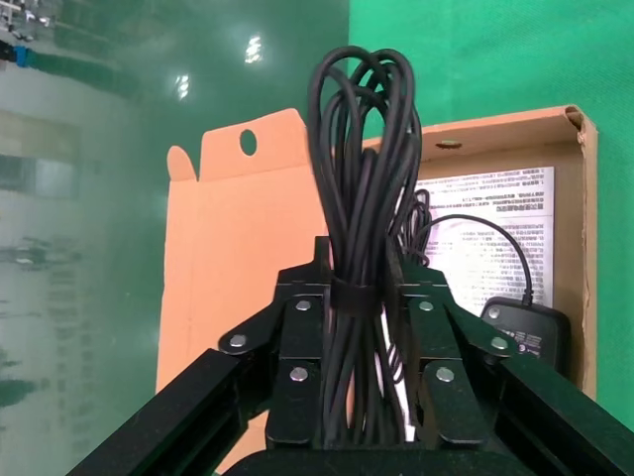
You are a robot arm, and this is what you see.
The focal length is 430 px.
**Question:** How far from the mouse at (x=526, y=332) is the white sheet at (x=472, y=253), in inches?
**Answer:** They're about 2.5 inches apart.

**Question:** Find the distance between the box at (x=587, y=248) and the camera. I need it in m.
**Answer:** Looks like 0.237 meters.

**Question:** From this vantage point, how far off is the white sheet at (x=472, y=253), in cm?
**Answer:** That's 28.8 centimeters.

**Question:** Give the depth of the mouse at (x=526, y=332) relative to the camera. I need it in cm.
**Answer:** It's roughly 24.4 centimeters from the lens.

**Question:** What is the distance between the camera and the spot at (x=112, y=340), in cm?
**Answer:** Estimated at 63.0 centimeters.

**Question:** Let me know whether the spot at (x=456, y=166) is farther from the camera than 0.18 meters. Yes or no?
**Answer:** yes

